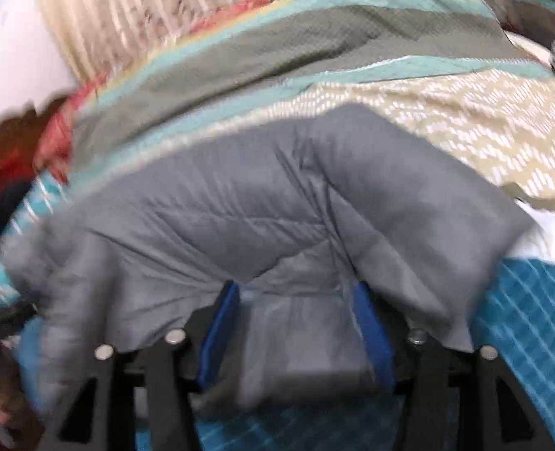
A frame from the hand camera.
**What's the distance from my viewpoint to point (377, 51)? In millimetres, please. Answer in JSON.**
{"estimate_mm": 389}

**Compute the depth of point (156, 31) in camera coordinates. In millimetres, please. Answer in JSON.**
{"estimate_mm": 949}

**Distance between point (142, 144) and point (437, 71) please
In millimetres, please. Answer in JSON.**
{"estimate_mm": 648}

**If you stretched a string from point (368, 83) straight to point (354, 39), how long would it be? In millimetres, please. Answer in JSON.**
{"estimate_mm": 231}

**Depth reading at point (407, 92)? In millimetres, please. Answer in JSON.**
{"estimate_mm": 251}

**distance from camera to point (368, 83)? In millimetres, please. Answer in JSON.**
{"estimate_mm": 320}

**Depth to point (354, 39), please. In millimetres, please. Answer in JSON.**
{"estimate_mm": 433}

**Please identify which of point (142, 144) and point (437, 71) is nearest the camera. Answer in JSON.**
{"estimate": "point (437, 71)"}

